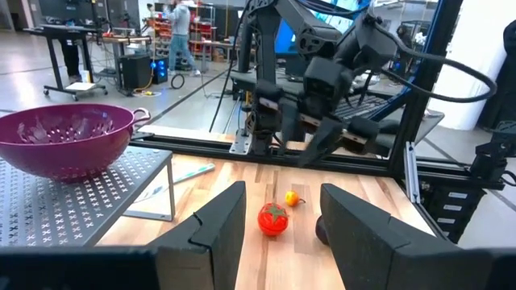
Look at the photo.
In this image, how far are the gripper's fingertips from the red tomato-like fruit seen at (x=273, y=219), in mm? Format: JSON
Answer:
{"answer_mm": 344}
